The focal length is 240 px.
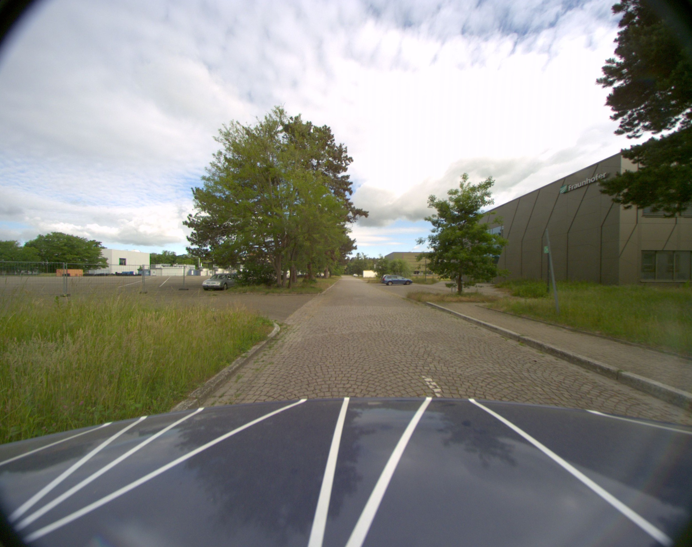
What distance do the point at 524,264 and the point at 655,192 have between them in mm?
20915

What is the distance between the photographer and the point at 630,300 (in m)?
12.5

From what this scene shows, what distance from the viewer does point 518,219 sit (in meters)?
27.2

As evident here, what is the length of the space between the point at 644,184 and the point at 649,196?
76cm

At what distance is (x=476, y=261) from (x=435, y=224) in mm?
4247

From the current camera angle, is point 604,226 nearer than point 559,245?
Yes

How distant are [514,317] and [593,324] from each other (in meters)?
2.06

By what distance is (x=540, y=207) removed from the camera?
24136 mm

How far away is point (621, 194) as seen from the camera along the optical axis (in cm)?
843

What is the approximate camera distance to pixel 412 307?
1241 centimetres

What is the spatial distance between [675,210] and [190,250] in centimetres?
2935

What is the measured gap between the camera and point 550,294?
571 inches

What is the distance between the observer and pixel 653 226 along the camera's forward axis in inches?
676

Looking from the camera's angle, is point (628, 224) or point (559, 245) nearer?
point (628, 224)

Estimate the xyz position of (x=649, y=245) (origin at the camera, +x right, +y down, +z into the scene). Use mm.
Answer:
(21315, -2131, 17129)

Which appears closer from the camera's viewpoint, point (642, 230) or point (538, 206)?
point (642, 230)

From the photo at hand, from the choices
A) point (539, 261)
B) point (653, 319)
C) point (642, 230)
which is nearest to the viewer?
point (653, 319)

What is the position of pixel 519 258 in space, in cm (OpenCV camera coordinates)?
(1914, -193, 2701)

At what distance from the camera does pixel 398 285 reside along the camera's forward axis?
114ft

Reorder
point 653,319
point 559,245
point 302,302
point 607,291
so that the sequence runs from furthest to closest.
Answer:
point 559,245
point 607,291
point 302,302
point 653,319

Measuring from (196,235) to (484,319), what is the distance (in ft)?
81.4

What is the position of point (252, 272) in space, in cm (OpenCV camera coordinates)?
(-778, -34, 1996)

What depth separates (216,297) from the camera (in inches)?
655
